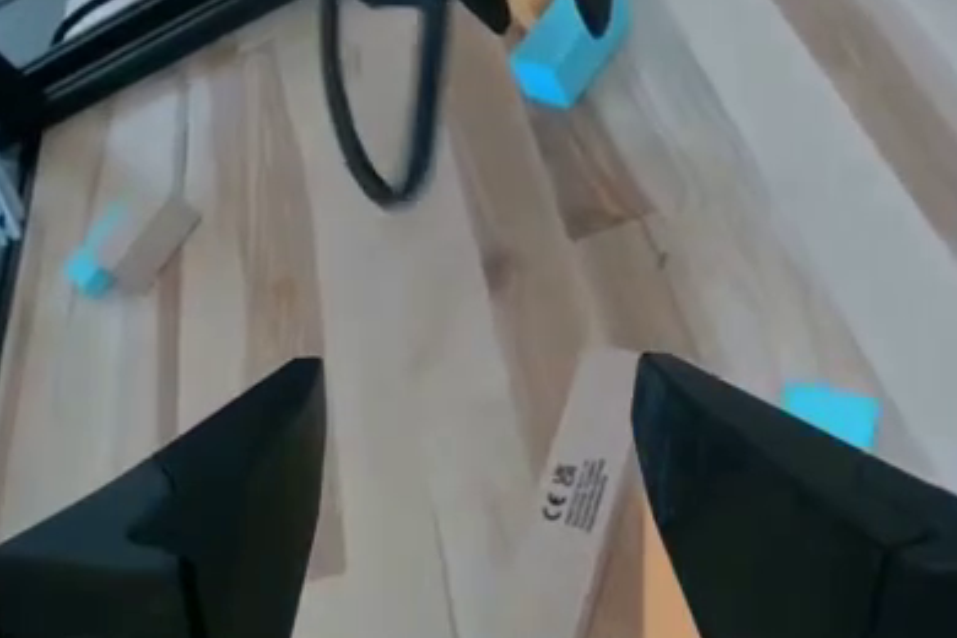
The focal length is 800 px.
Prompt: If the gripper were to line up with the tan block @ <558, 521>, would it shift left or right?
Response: right

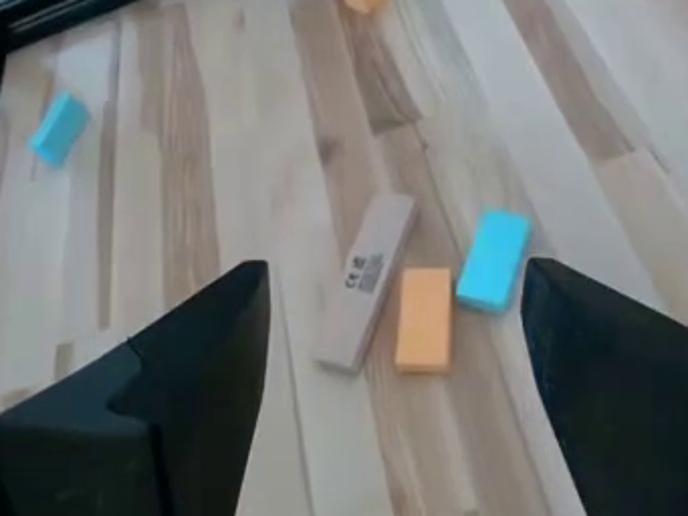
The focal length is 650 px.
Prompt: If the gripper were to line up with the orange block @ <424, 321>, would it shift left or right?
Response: right

